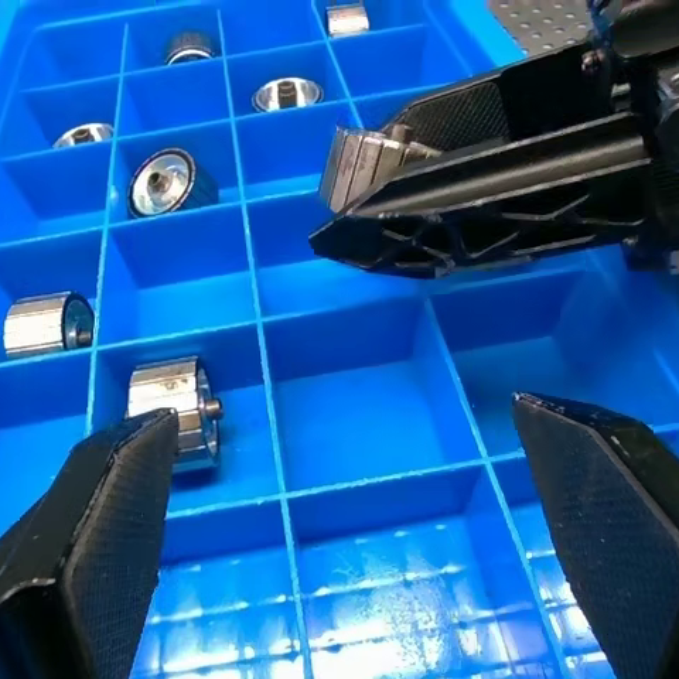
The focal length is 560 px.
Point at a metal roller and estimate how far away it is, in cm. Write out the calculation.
Location: (365, 156)
Edges: (322, 179), (410, 129)
Size in pixels = √((410 - 322)² + (179 - 129)²) = 101 px
Real size ≈ 2.9 cm
Distance = focal length · real size / size in pixels = 560 · 2.9 / 101 = 16.1 cm
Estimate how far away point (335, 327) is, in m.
0.175
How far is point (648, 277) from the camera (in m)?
0.142
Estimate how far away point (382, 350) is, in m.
0.187
